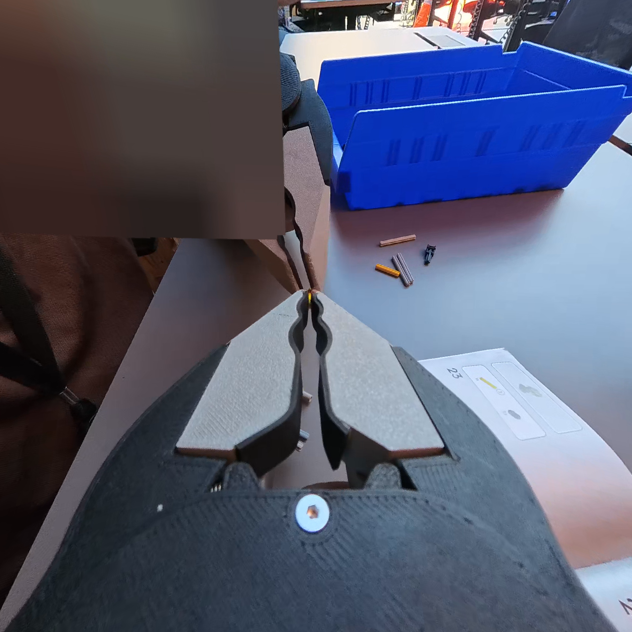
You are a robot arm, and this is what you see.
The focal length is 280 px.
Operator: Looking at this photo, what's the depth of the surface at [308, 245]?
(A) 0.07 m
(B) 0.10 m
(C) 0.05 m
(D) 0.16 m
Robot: D
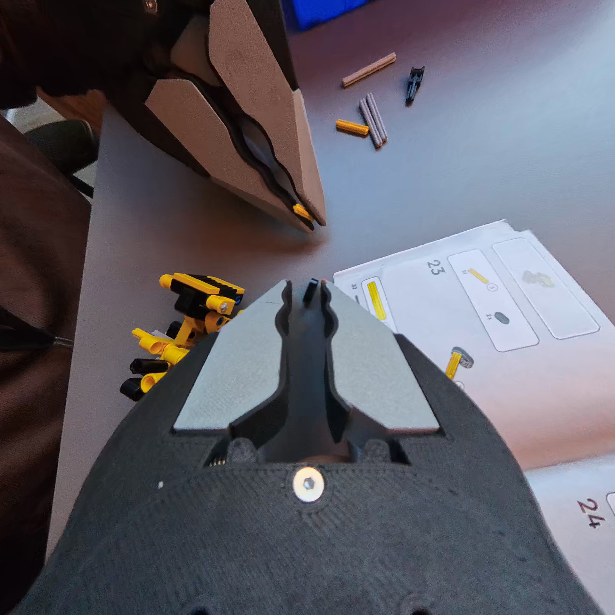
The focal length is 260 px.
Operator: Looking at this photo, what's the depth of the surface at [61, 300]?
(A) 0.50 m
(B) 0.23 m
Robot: B
